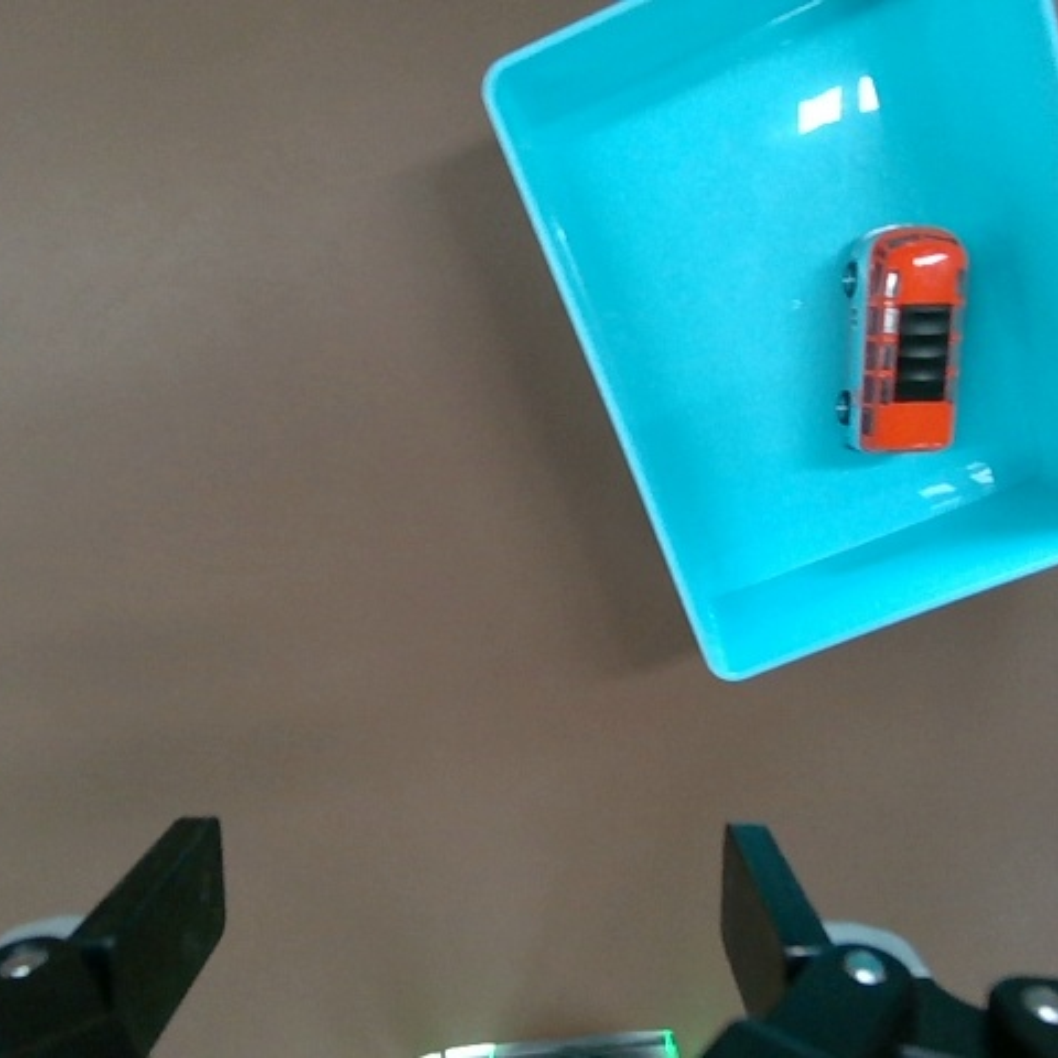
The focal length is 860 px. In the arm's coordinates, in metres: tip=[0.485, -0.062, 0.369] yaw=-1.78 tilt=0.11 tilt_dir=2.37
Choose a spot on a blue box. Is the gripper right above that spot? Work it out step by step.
Blue box: at (704, 148)
Where the gripper would land: (548, 503)
Error right in the picture ~ 0.090 m
Error up in the picture ~ 0.204 m
Picture right, in the arm's axes = (cos(yaw), sin(yaw)) = (cos(-1.78), sin(-1.78)) = (-0.208, -0.978)
Picture up, in the arm's axes = (-sin(yaw), cos(yaw)) = (0.978, -0.208)
Move = error right * picture right + error up * picture up = 0.090 * (-0.208, -0.978) + 0.204 * (0.978, -0.208) = (0.181, -0.130) m
New position = tip + move = (0.485, -0.062) + (0.181, -0.130) = (0.666, -0.192) m
Distance to move = sqrt(0.181**2 + (-0.130)**2) = 0.223 m
Lined up (within 0.02 m)? 0.223 >= 0.02, so no
